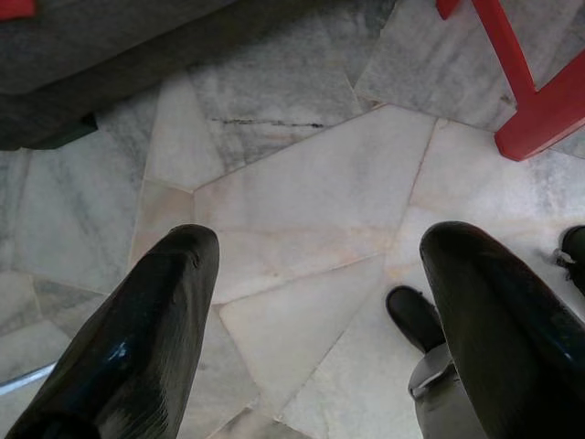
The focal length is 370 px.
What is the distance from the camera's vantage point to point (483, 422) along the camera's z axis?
7.5cm

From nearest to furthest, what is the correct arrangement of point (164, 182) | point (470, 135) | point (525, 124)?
point (525, 124), point (470, 135), point (164, 182)

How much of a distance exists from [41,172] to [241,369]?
61.0 centimetres

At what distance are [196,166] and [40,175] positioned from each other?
0.373 m

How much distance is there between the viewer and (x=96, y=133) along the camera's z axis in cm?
78.3

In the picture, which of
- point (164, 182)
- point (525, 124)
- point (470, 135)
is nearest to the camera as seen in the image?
point (525, 124)

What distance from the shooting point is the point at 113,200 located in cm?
77.0

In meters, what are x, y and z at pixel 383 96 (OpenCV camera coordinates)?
(0.157, -0.217, 0.677)

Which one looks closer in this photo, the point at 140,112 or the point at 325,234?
the point at 325,234

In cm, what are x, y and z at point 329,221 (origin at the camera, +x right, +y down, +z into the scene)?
(5.9, 1.1, 68.3)

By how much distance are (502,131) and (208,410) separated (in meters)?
0.732

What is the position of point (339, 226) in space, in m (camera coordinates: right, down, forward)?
(0.077, 0.020, 0.679)

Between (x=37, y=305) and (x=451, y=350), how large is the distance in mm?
943

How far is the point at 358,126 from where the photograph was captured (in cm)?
68.2

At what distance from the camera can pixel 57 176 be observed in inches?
31.51

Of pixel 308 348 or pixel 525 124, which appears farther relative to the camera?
pixel 308 348

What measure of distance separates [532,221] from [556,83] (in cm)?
24.8

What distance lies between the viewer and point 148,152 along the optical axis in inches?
29.78

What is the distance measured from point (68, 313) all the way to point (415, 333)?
707mm

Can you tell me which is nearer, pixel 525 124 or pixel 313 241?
pixel 525 124

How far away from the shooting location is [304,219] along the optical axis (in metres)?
0.691

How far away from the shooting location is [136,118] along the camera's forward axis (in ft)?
2.506

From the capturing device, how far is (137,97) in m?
0.763
